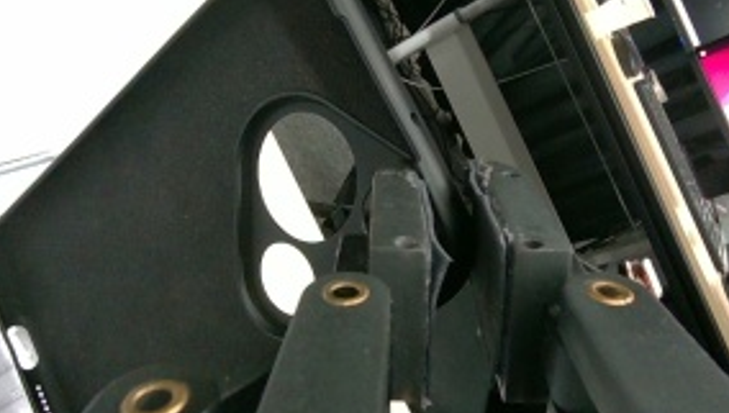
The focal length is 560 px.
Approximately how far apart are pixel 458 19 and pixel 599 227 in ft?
2.809

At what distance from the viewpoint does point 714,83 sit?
1.225m

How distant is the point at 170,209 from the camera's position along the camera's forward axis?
132mm

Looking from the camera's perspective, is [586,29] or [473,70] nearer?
[586,29]

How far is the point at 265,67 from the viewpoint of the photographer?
100 millimetres

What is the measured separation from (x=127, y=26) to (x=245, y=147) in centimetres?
23.6

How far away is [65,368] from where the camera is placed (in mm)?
185

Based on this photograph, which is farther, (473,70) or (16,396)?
(473,70)

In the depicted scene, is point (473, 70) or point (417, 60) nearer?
point (473, 70)

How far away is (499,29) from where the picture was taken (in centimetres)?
181.5

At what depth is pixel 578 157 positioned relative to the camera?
5.858 ft

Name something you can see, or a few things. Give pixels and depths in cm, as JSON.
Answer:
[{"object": "black phone case", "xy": [204, 201], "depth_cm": 12.4}]

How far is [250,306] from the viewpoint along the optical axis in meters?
0.126

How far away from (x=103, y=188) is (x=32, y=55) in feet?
0.467

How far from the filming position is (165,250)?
0.139 m

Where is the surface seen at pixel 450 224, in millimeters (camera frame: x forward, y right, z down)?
(96, 15, 3)

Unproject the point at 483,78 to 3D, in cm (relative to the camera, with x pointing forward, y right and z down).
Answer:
(152.9, 33.7, -36.1)

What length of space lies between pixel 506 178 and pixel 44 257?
0.146 m
